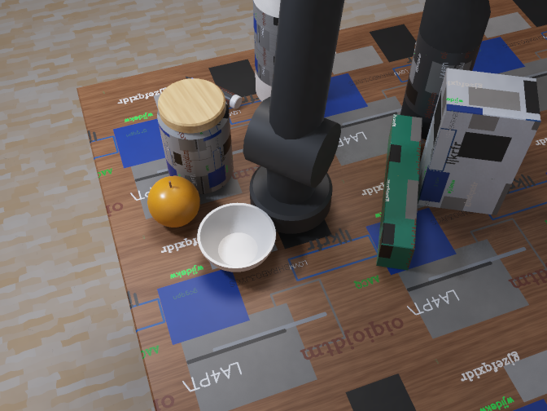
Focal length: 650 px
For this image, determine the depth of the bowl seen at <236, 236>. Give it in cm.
77.6cm.
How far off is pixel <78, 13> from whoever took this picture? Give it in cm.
199.1cm.
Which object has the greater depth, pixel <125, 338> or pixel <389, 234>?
Pixel <125, 338>.
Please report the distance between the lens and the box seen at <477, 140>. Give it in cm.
70.0cm.
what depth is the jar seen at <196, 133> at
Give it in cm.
72.9cm.
